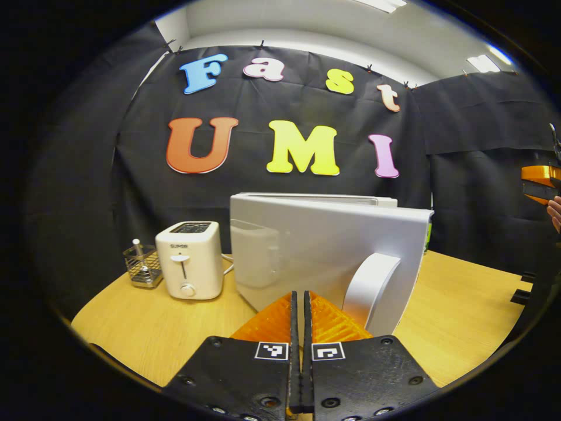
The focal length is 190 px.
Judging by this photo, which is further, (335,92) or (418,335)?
(335,92)

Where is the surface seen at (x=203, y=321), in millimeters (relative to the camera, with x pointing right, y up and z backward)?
(-155, -234, -273)

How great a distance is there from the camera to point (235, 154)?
748 millimetres

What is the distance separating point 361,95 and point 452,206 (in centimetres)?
98.7

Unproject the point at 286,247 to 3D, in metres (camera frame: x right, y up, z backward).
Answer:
(0.006, -0.047, -0.203)

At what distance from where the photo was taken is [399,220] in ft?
0.360

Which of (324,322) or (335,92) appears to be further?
(335,92)

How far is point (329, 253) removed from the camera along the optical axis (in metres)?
0.156

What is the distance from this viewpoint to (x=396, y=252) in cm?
11.1

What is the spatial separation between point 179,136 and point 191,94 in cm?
26.9

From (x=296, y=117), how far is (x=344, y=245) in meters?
0.847

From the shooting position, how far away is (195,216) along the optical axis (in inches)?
27.99

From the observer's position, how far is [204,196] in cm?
72.0

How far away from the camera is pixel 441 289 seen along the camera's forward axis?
312mm

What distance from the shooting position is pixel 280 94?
77.4 cm

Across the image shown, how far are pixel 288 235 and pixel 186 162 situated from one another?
2.263 ft

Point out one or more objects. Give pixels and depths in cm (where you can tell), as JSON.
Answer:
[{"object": "white toaster", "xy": [190, 265], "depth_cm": 32.3}, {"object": "wire basket", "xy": [142, 265]}]

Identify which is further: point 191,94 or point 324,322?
point 191,94
